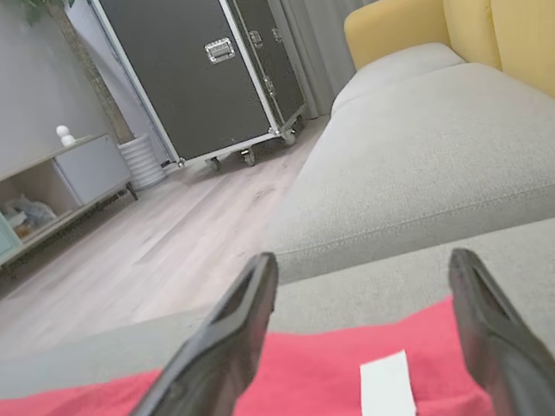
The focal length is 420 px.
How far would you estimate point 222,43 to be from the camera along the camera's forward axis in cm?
251.1

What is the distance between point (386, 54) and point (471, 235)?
90.82 inches

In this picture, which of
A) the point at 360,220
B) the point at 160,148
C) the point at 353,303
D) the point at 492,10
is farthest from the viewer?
the point at 160,148

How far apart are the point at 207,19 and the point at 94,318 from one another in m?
1.716

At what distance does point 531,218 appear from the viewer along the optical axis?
0.465 meters

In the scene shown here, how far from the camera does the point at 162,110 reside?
276.1 cm

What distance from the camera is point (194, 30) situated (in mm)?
2520

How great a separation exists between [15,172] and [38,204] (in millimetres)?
271

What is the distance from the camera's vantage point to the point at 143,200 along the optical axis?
3024 millimetres

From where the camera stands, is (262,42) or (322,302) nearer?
(322,302)

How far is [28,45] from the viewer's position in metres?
3.133

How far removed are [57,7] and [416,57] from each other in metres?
2.488

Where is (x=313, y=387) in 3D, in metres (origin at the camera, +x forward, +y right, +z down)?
(0.224, 0.019, 0.097)

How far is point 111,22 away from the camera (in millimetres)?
2620

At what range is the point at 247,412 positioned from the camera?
23.2 cm

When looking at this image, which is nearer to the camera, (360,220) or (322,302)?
(322,302)

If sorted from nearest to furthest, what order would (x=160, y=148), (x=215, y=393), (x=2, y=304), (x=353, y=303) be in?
(x=215, y=393), (x=353, y=303), (x=2, y=304), (x=160, y=148)

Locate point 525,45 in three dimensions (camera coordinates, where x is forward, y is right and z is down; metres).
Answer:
(0.975, 0.610, -0.410)

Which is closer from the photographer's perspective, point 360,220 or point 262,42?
point 360,220

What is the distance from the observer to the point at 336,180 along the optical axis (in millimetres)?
690

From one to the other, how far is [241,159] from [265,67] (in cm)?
67.2

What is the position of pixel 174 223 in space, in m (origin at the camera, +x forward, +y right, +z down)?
(2.217, -0.496, 0.082)

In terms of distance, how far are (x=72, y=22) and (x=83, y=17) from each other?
183 mm
